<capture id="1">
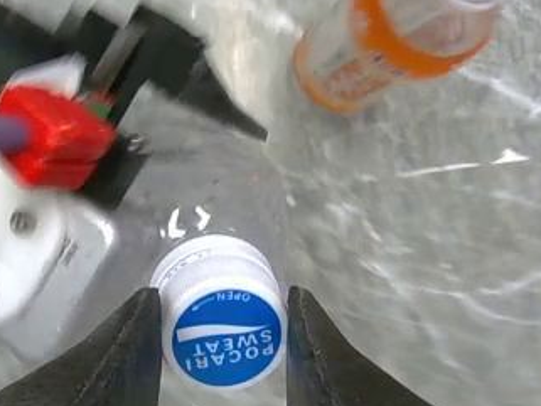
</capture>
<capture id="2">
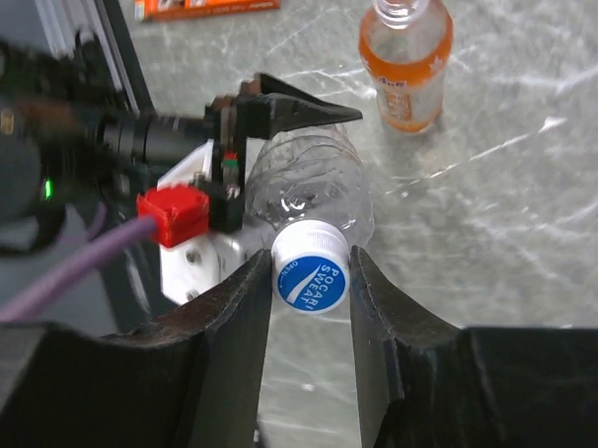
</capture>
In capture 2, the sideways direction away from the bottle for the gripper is left.
